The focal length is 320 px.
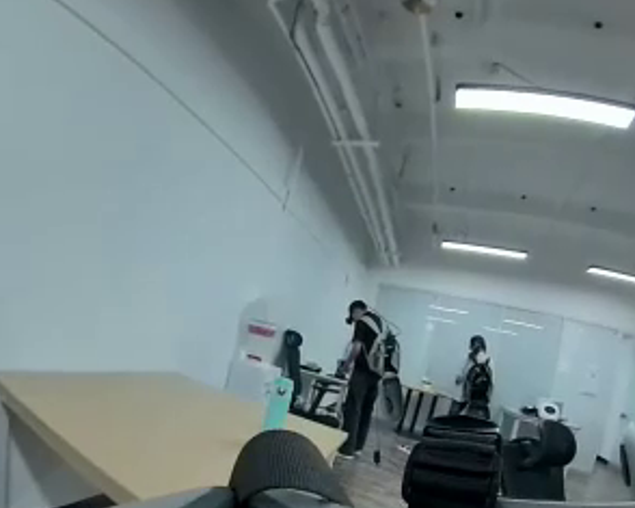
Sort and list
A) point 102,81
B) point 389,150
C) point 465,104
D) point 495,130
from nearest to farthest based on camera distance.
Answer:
point 102,81, point 465,104, point 495,130, point 389,150

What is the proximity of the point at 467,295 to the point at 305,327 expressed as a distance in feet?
11.320

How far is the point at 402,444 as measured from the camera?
419.4cm

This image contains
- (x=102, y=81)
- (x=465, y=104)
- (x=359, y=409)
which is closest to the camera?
(x=102, y=81)

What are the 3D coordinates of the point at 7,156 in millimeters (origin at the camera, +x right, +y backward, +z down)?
(-1032, -834, -409)

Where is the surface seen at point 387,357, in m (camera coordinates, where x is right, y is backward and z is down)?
(0.766, -3.379, 1.062)

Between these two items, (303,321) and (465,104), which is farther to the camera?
(303,321)

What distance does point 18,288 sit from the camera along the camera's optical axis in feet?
2.825

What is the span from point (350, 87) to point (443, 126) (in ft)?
7.010

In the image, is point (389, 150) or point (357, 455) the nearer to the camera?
point (357, 455)

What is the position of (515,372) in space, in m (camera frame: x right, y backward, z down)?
(3.368, -5.051, 1.795)

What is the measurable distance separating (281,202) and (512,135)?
3.072m

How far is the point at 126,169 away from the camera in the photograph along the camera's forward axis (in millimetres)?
1364

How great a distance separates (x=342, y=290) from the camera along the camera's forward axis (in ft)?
15.900

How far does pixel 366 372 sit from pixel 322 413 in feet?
2.194

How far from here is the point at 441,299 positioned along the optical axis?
5731 millimetres

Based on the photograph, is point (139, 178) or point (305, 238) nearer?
point (139, 178)

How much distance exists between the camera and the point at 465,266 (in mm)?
5894

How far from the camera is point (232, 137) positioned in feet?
7.155

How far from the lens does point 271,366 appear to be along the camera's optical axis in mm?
2343

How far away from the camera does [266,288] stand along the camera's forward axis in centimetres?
271.6

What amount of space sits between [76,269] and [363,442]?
3.243 meters

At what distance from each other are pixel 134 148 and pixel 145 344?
3.265 ft
